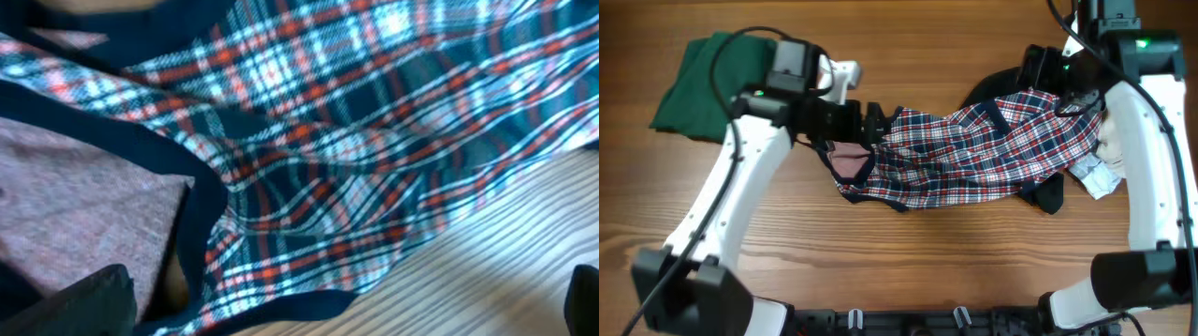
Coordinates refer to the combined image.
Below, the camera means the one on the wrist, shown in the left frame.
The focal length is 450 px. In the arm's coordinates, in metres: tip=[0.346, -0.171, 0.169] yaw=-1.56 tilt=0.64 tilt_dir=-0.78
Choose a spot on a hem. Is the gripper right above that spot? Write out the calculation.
Hem: pixel (320, 304)
Going straight down, the gripper lands at: (208, 185)
Gap right in the image: about 0.072 m
Gap up in the image: about -0.084 m
Image right, in the arm's axes = (cos(yaw), sin(yaw)) = (cos(-1.56), sin(-1.56)) = (0.011, -1.000)
Image up, in the arm's axes = (-sin(yaw), cos(yaw)) = (1.000, 0.011)
Move = gap right * image right + gap up * image up = 0.072 * (0.011, -1.000) + (-0.084) * (1.000, 0.011) = (-0.083, -0.073) m
New position = tip + move = (0.346, -0.171) + (-0.083, -0.073) = (0.263, -0.244) m
Length of the move = sqrt((-0.083)^2 + (-0.073)^2) = 0.111 m
Lined up (within 0.02 m)? 0.111 >= 0.02, so no
